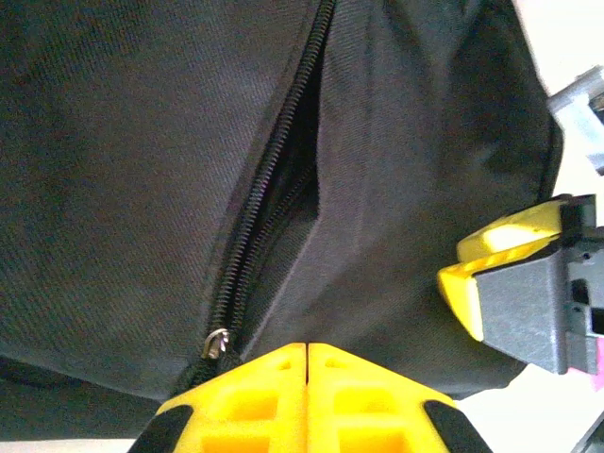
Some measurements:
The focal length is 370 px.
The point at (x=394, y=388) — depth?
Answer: 69 millimeters
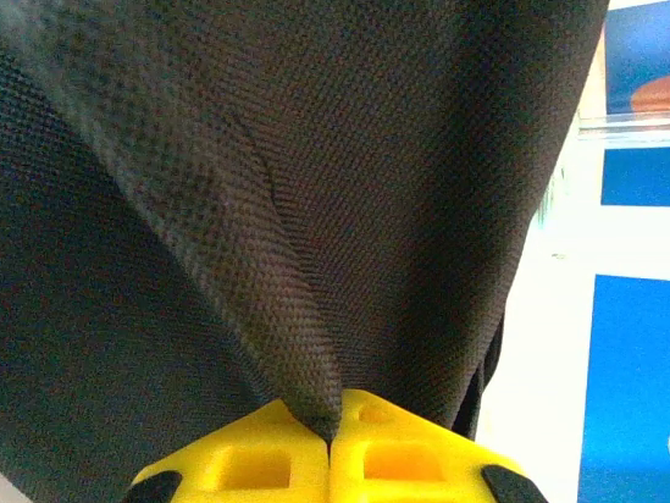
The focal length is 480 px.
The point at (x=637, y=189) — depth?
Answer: 753 millimeters
